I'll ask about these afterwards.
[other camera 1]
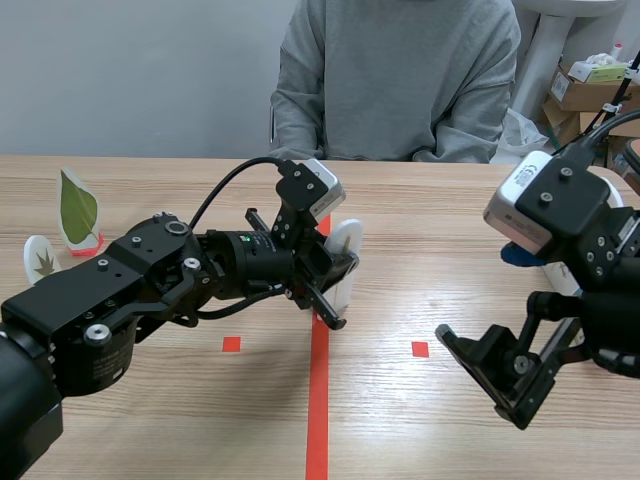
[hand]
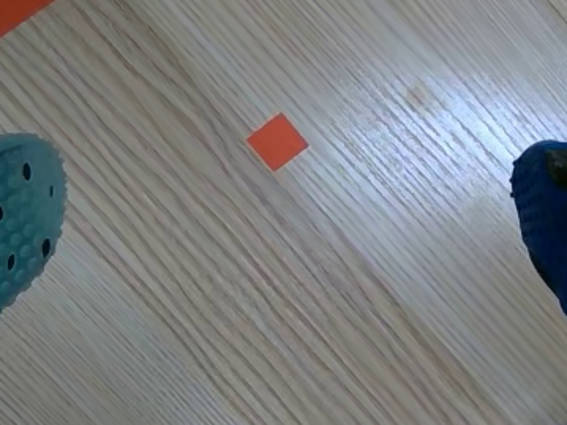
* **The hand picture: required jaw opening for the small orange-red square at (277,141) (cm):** 2.0
